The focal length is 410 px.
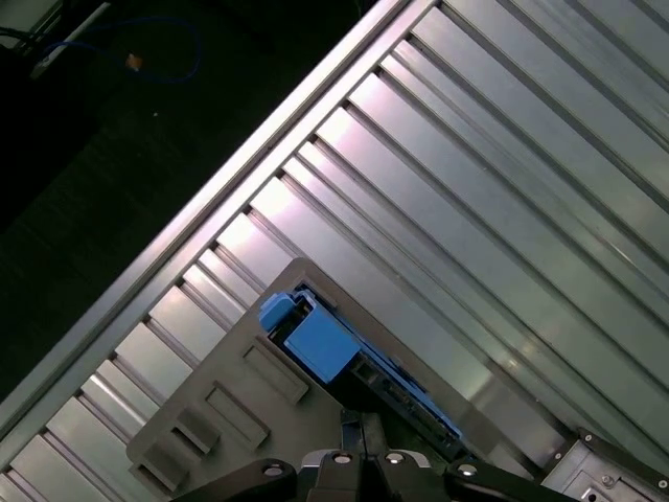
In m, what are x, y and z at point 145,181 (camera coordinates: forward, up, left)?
(1.158, 0.210, 0.533)

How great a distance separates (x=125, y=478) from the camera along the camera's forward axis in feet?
1.056

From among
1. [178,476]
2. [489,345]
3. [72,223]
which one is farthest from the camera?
[72,223]

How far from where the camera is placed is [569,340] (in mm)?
337

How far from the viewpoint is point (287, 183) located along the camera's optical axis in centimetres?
34.3

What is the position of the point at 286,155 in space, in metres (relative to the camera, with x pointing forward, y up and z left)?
(0.339, 0.083, 0.039)

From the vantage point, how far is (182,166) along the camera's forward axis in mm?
1160

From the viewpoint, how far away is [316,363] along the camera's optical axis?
17.3cm

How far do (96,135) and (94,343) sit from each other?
105.4 centimetres

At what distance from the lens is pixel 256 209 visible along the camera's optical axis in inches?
13.25

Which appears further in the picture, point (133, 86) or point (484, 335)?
point (133, 86)

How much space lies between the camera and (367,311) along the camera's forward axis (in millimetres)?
332

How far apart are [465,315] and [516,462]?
12.6cm

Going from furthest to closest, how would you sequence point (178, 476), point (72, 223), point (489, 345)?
point (72, 223) → point (489, 345) → point (178, 476)

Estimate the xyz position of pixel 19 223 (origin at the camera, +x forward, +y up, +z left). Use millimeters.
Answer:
(1144, 92, 884)

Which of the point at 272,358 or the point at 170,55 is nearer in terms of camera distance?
the point at 272,358

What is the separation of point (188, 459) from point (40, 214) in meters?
1.130

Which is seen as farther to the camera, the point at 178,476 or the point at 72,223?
the point at 72,223

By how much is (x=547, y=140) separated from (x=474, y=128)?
0.062 m

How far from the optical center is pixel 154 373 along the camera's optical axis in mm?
327

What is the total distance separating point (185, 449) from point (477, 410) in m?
0.225

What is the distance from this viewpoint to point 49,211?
3.771 feet

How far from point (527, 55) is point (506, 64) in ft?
0.063
